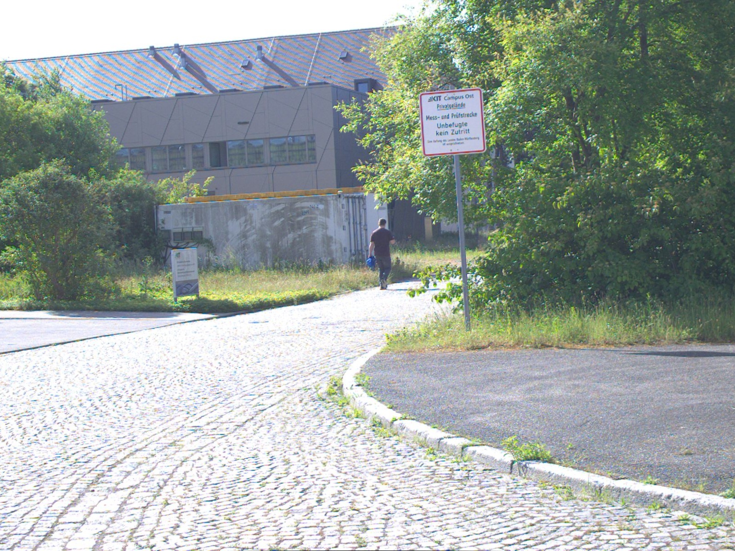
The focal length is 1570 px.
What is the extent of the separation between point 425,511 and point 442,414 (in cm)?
355

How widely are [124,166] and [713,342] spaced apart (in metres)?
38.5

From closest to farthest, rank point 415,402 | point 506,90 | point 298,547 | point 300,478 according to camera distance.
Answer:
point 298,547
point 300,478
point 415,402
point 506,90

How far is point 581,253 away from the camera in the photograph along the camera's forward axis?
70.1ft

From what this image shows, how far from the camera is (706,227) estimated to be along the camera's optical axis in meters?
19.2

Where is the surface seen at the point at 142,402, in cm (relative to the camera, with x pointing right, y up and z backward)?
(-210, -118, -1468)

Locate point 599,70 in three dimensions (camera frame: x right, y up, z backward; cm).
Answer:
(268, 236, -1817)

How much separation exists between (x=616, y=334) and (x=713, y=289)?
5.83 ft

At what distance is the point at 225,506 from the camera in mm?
8979

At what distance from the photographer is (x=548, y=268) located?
2052cm

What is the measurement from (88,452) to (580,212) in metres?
9.58

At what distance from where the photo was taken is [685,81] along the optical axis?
19.6 metres

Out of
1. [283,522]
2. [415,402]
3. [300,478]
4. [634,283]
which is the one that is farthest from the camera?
[634,283]

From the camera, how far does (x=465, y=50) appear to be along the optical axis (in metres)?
21.9

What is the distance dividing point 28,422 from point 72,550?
18.0ft

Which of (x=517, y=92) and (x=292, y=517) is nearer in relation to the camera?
(x=292, y=517)

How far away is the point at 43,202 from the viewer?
33457mm

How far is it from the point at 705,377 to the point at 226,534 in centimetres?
646

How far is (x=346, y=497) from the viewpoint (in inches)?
356

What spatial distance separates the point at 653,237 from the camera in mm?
18975

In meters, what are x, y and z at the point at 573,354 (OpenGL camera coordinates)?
(2.16, -0.83, -16.52)

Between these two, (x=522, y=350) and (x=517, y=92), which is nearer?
(x=522, y=350)

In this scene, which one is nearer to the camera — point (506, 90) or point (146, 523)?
point (146, 523)
